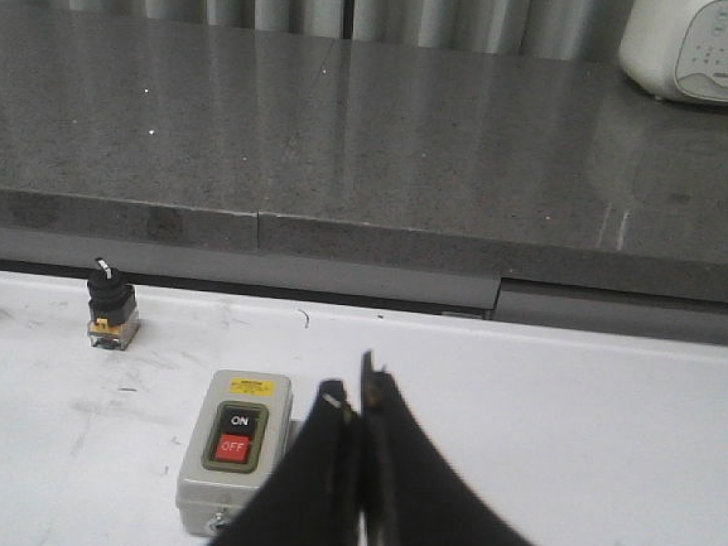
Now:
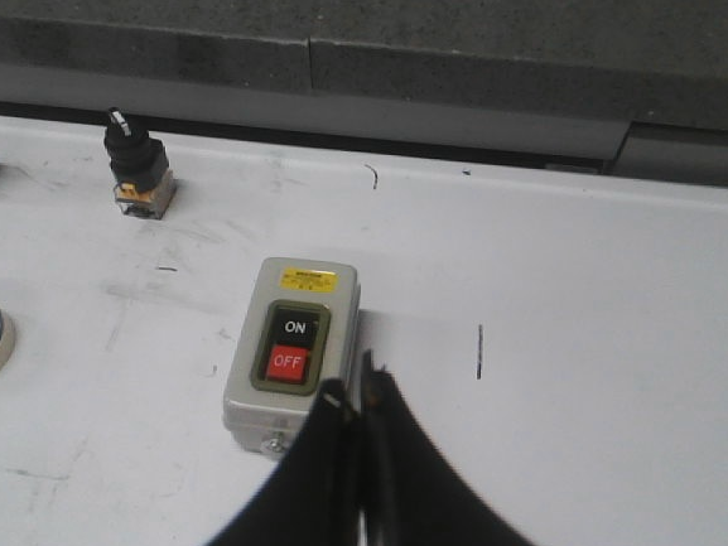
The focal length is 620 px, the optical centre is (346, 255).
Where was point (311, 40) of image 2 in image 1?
[258, 213]
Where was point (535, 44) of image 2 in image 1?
[424, 221]
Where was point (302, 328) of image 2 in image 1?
[245, 421]
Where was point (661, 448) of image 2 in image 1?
[532, 524]
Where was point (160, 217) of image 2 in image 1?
[124, 349]
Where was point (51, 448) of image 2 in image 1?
[19, 534]
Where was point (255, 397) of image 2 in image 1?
[205, 476]
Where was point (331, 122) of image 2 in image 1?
[271, 277]
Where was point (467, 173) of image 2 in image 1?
[381, 317]
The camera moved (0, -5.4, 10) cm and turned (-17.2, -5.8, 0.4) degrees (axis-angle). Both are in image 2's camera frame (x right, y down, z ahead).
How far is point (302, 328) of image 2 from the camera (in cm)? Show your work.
Same point in image 1: (245, 421)
Lens distortion: small
Corrected for the turn = (245, 421) rotated by (17.2, 5.8, -0.4) degrees = (312, 231)
Parallax in y = 231 - 328 = -97 px
Pixels from centre = 231 - 255 = -24 px
Depth = (focal length * move down - pixels from centre * move ahead) / parallax = (620 * (-5.4) - (-24) * 10) / (-97) = (-3348 - (-240)) / (-97) = -3108 / (-97) = 32.0 cm
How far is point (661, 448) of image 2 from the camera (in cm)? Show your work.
Same point in image 1: (532, 524)
Lens distortion: small
Corrected for the turn = (532, 524) rotated by (17.2, 5.8, -0.4) degrees = (586, 327)
Parallax in y = 327 - 448 = -121 px
Pixels from centre = 327 - 255 = 72 px
Depth = (focal length * move down - pixels from centre * move ahead) / parallax = (620 * (-5.4) - 72 * 10) / (-121) = (-3348 - 720) / (-121) = -4068 / (-121) = 33.6 cm
